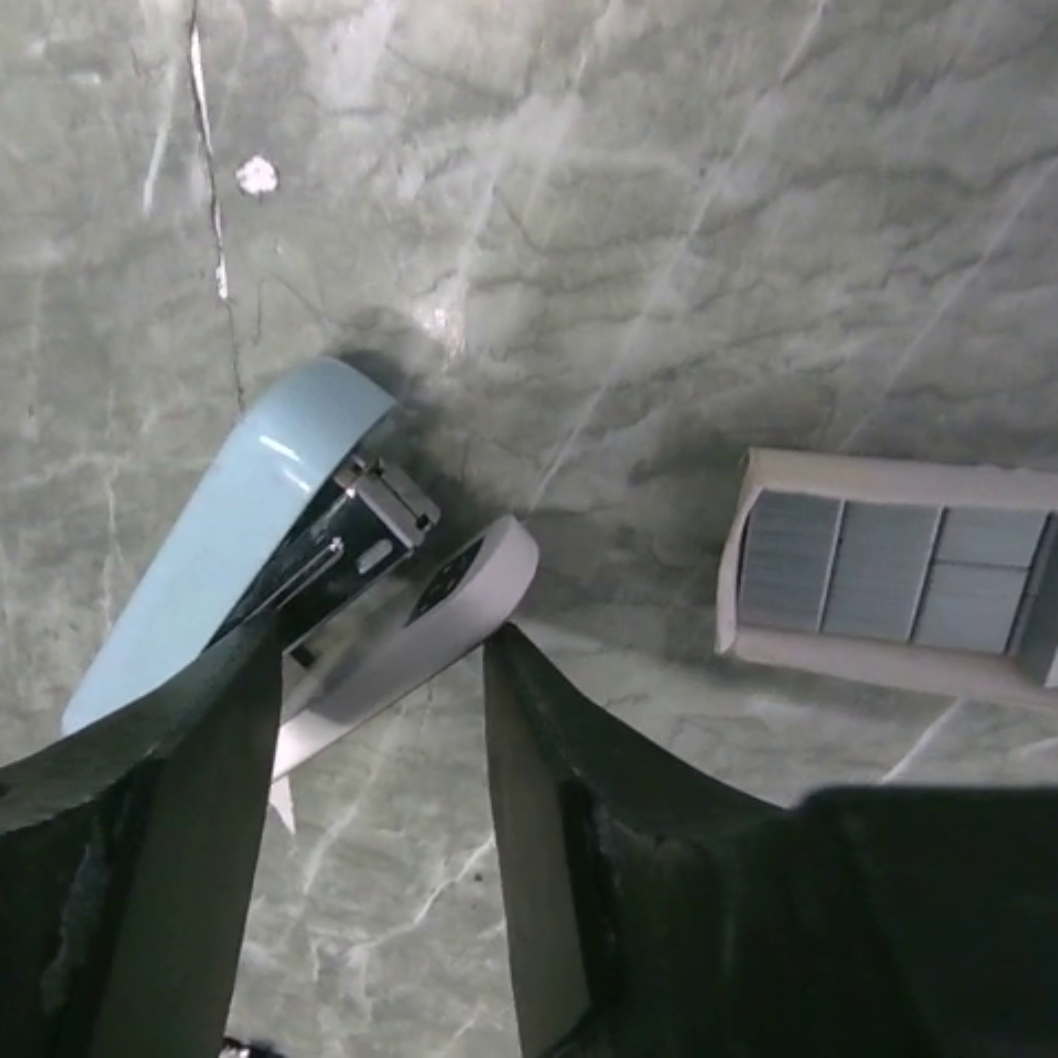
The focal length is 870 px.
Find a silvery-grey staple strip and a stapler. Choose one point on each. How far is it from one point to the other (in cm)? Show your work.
Silvery-grey staple strip: at (787, 545), depth: about 13.0 cm
Stapler: at (298, 516), depth: about 13.3 cm
Offset in the image plane: about 7.4 cm
Depth offset = 13.3 - 13.0 = 0.3 cm
Straight-line distance = sqrt(offset in the image plane^2 + depth offset^2) = sqrt(7.4^2 + 0.3^2) = 7.4 cm
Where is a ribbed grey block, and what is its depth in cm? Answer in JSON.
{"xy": [984, 538], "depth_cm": 12.1}
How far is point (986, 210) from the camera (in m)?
0.11
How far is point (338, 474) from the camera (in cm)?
13.4
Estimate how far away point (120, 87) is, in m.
0.14
